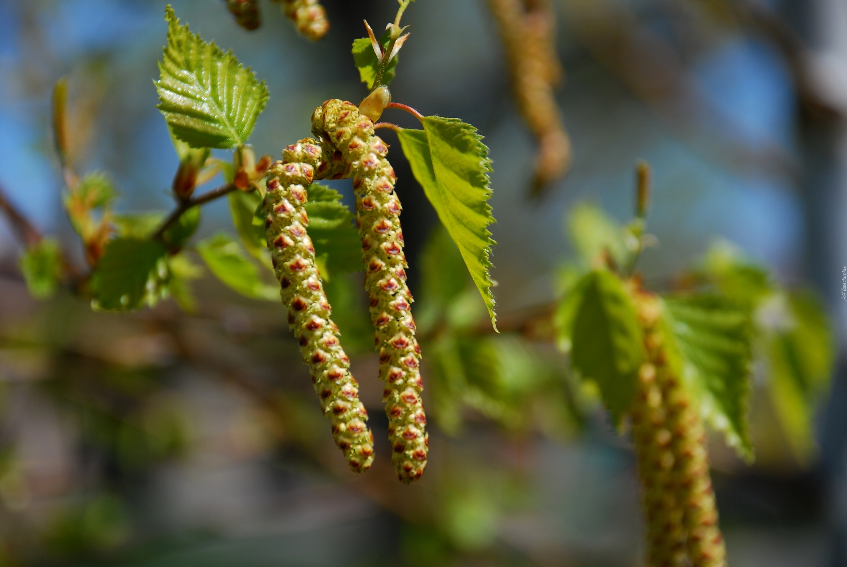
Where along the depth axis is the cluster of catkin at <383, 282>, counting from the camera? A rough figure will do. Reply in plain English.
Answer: That's 4 in.
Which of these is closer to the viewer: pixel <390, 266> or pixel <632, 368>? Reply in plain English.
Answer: That would be pixel <390, 266>.
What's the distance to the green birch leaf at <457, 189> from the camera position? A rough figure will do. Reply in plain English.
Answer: I'd estimate 4 in.
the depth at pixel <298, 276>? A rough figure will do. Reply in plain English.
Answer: I'd say 4 in.
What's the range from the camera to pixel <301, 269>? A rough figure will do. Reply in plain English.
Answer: 4 in.
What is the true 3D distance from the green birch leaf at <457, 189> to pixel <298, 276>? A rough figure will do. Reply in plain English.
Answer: About 1 in.
